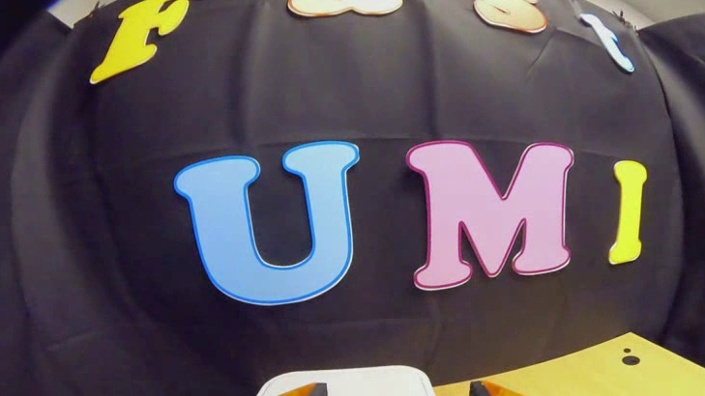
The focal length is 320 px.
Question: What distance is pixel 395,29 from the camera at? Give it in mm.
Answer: 557 millimetres

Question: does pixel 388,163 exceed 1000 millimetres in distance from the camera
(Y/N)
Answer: N

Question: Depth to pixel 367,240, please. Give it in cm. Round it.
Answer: 57 centimetres

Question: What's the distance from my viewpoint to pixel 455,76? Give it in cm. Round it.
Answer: 56 centimetres

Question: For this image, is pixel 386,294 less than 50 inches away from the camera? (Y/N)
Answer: Y

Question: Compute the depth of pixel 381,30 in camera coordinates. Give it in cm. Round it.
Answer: 56 centimetres

